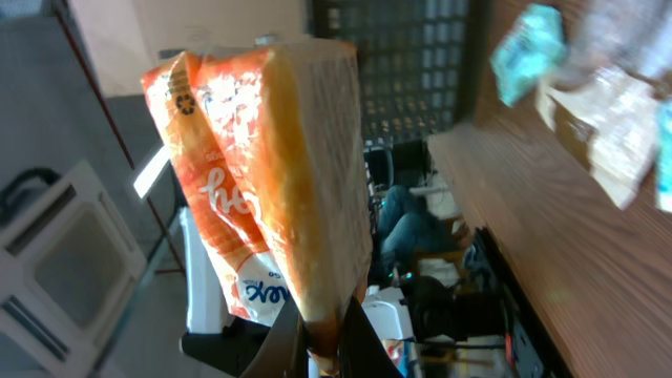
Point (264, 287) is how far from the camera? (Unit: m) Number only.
0.102
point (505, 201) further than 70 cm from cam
nope
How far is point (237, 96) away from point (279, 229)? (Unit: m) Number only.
0.028
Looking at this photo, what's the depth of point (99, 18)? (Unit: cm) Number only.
77.5
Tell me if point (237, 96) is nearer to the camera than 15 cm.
yep
